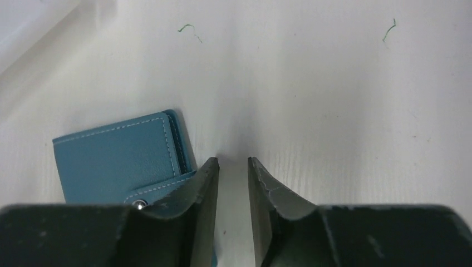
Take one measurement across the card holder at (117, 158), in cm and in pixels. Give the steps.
Actual size: about 7.7 cm
Edges: (61, 181), (188, 149)
Size in pixels = sqrt((188 - 61)^2 + (181 - 149)^2) = 131 px
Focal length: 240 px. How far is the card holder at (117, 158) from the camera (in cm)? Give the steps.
Distance from the camera = focal length * actual size / size in pixels = 240 * 7.7 / 131 = 14.1 cm
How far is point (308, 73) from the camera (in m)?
0.16
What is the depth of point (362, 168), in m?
0.15
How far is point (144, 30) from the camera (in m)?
0.16
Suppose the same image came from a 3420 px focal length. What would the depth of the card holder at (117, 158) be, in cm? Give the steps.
Distance from the camera = focal length * actual size / size in pixels = 3420 * 7.7 / 131 = 201.0 cm
